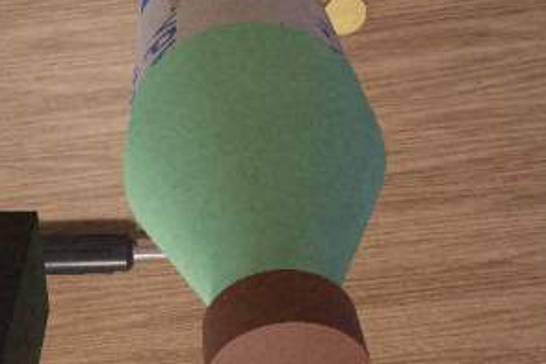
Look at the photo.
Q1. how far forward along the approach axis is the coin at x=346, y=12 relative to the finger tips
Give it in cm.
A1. 23.0 cm

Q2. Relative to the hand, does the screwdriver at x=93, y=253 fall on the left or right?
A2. left

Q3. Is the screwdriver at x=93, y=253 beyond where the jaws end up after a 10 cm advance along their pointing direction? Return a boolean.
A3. true

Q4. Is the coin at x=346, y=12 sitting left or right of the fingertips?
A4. right

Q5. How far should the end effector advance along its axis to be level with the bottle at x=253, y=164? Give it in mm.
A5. 60 mm

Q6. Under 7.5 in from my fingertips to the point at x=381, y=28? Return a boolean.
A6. false

